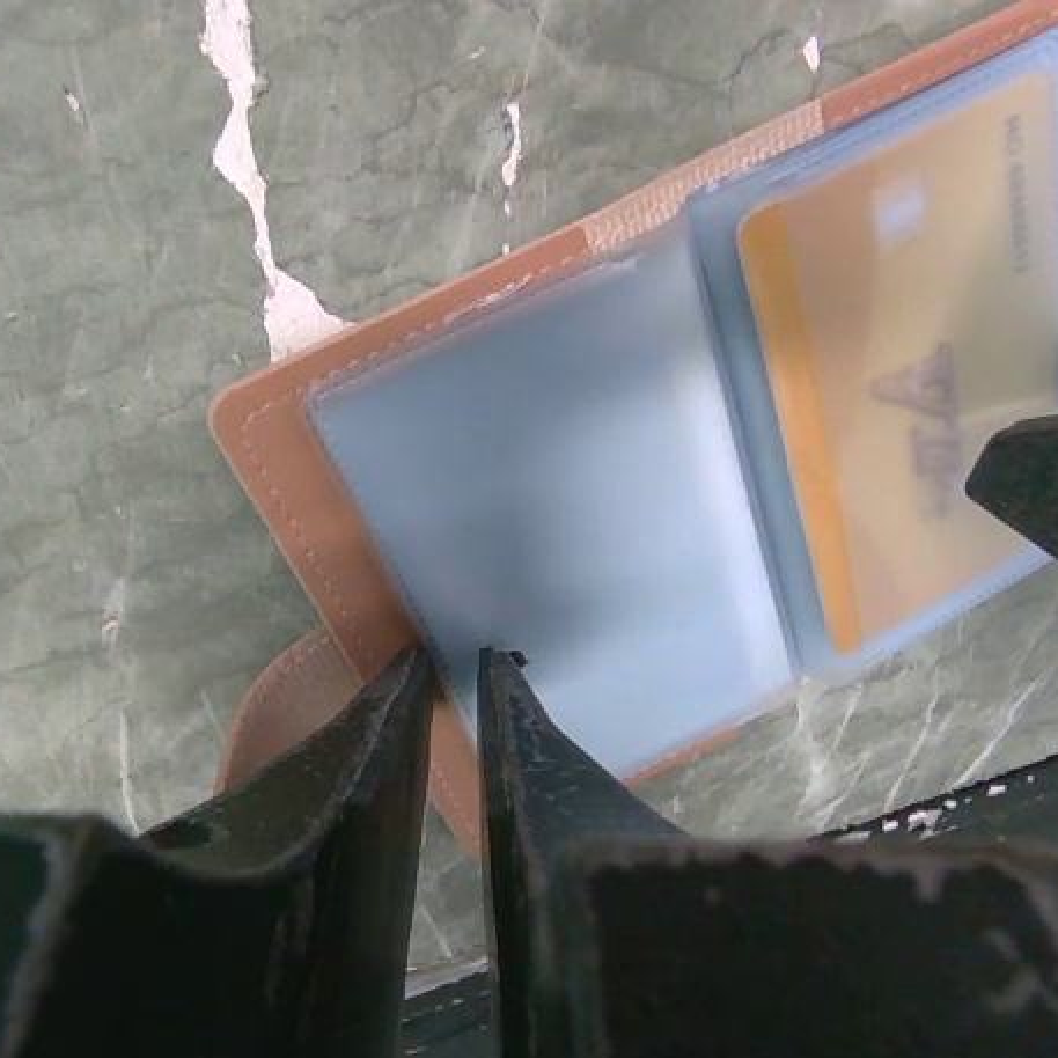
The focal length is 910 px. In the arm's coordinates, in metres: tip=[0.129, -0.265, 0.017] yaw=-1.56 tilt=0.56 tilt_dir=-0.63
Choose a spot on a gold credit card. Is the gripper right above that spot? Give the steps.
Gold credit card: at (904, 276)
Going straight down, the gripper lands at: (474, 645)
Error right in the image ~ 0.070 m
Error up in the image ~ 0.060 m
Image right, in the arm's axes = (cos(yaw), sin(yaw)) = (cos(-1.56), sin(-1.56)) = (0.011, -1.000)
Image up, in the arm's axes = (-sin(yaw), cos(yaw)) = (1.000, 0.011)
Move = error right * image right + error up * image up = 0.070 * (0.011, -1.000) + 0.060 * (1.000, 0.011) = (0.061, -0.069) m
Goal = tip + move = (0.129, -0.265) + (0.061, -0.069) = (0.190, -0.334) m
Distance to move = sqrt(0.061**2 + (-0.069)**2) = 0.092 m
Lined up (within 0.02 m)? 0.092 >= 0.02, so no
